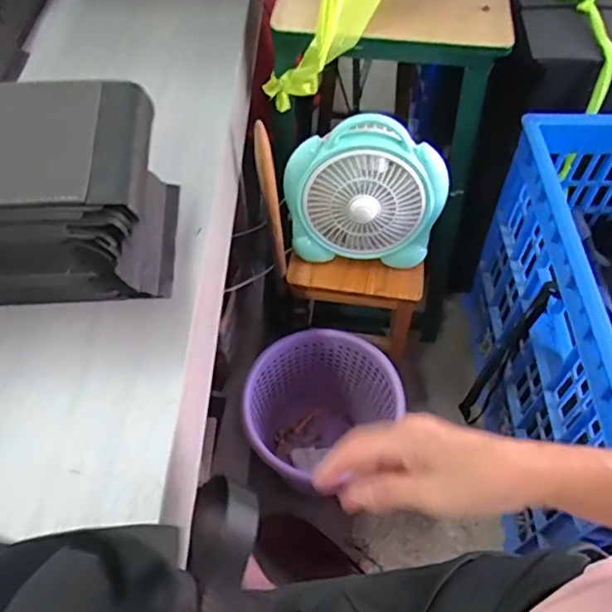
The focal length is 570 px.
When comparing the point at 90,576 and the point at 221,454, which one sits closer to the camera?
the point at 90,576

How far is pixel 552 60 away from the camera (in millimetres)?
951

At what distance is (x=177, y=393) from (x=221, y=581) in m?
0.182

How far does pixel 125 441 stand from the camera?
18.12 inches

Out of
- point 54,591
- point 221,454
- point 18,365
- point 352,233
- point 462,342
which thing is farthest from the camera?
point 462,342

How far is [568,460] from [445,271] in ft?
3.094

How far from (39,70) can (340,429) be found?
2.771ft

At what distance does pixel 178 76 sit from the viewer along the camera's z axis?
76.1 centimetres

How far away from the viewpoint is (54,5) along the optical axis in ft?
2.751

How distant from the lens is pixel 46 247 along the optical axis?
1.483 ft

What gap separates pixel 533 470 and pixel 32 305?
17.52 inches

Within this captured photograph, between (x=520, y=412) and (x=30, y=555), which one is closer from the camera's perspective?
(x=30, y=555)

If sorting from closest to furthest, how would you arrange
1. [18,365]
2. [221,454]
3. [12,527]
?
[12,527], [18,365], [221,454]

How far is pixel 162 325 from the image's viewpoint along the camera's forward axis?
519mm

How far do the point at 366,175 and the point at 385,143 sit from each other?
5.3cm

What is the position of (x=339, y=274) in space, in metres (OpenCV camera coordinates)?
(0.055, -0.051, 0.939)

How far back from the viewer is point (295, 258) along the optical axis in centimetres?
95.9

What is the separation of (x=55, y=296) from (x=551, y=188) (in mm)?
680

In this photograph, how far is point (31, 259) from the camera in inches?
18.41

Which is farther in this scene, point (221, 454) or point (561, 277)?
point (221, 454)

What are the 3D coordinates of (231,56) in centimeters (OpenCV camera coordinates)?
(-10.3, -34.5, 78.8)

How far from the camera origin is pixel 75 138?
483mm

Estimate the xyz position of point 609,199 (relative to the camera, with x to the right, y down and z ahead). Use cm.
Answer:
(55.8, -19.6, 104.3)
